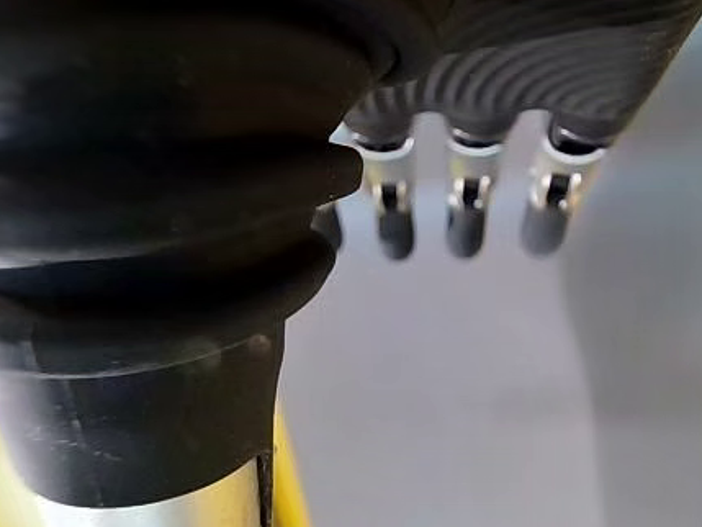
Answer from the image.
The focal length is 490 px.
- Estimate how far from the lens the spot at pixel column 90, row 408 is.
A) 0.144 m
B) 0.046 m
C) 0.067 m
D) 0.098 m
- C) 0.067 m
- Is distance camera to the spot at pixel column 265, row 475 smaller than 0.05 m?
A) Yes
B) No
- B) No
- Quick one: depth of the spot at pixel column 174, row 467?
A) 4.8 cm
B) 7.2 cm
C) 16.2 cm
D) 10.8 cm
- B) 7.2 cm
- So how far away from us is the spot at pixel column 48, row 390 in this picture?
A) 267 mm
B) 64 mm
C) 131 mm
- B) 64 mm
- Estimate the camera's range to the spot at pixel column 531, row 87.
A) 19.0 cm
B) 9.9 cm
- B) 9.9 cm
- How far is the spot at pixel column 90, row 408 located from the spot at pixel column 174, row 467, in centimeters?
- 1.4 cm
